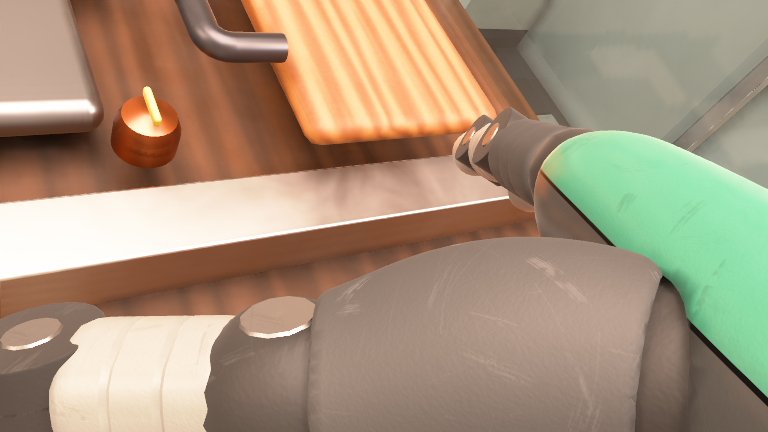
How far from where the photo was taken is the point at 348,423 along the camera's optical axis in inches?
3.61

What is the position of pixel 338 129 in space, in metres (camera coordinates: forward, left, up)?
(0.368, 0.025, 0.048)

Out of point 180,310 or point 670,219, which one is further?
point 180,310

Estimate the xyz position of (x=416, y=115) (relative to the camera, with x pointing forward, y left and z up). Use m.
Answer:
(0.398, -0.019, 0.060)

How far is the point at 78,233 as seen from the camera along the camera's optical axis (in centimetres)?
30.4

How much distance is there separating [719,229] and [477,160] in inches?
4.85

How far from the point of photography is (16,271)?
283 mm

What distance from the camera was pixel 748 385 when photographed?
7.5 centimetres

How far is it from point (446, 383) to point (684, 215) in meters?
0.04

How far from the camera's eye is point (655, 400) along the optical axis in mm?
86

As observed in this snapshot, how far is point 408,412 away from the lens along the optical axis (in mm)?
90

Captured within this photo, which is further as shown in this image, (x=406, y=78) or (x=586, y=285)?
(x=406, y=78)

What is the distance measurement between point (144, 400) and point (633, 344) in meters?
0.07

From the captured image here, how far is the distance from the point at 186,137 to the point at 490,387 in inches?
14.15

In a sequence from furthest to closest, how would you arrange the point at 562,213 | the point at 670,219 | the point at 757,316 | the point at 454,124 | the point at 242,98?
the point at 242,98, the point at 454,124, the point at 562,213, the point at 670,219, the point at 757,316

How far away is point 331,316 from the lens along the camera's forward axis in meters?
0.10

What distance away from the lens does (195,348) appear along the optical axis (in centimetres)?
10.3

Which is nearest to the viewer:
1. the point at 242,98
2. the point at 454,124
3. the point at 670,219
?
the point at 670,219

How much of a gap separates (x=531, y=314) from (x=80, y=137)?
0.35m

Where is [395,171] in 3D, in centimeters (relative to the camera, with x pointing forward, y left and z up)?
(41.1, -0.7, 2.7)

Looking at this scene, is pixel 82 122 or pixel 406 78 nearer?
pixel 82 122

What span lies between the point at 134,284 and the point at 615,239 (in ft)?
0.89

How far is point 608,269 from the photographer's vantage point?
0.09m
